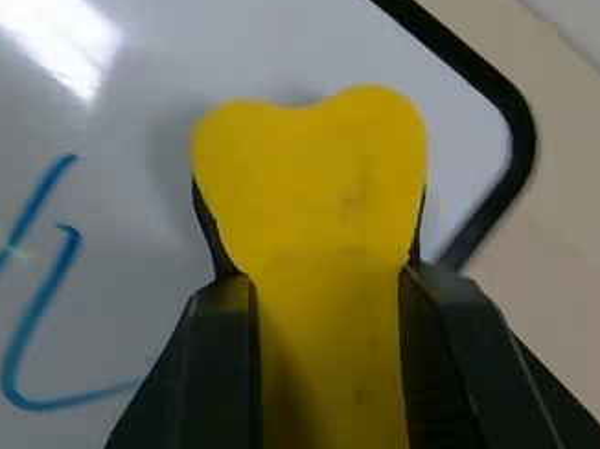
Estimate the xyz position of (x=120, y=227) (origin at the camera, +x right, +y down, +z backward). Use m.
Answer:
(-0.032, 0.000, -0.127)

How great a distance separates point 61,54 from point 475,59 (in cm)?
8.2

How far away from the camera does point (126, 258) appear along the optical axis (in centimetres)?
12.7

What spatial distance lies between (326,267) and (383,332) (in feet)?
0.038

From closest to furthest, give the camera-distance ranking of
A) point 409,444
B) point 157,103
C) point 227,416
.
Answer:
1. point 227,416
2. point 409,444
3. point 157,103

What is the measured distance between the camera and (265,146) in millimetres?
104

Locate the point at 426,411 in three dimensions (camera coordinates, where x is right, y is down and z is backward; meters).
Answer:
(0.015, 0.022, -0.086)

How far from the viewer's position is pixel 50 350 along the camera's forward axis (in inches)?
4.90

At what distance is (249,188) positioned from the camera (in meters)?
0.103

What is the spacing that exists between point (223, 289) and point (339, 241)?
0.73 inches

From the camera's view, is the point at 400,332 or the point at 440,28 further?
the point at 440,28

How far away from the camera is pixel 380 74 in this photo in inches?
5.36

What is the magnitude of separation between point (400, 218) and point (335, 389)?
0.026 meters

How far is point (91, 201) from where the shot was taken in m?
0.126

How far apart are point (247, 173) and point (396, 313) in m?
0.028

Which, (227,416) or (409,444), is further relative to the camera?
(409,444)

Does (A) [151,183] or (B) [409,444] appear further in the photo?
(A) [151,183]

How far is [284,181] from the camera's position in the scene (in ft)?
0.339

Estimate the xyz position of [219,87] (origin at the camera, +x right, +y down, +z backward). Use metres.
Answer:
(-0.014, -0.024, -0.129)

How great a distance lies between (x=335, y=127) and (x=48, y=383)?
0.219 ft

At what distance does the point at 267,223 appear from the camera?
102mm

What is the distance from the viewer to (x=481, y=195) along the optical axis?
142mm

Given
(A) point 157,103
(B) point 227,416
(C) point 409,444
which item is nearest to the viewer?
(B) point 227,416
